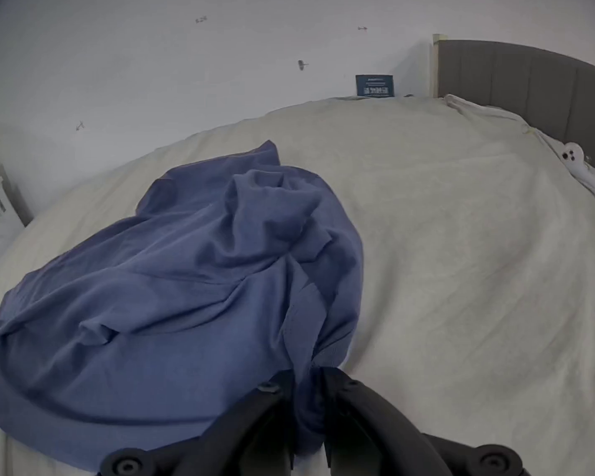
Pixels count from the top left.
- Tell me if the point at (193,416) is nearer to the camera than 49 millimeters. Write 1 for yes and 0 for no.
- 0
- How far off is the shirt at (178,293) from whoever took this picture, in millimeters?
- 153 millimeters
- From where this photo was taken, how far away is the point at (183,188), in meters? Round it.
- 0.27 meters
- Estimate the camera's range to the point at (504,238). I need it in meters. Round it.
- 0.16 meters
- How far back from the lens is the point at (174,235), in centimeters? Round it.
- 20 centimeters
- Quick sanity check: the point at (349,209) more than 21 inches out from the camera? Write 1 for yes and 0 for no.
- 0
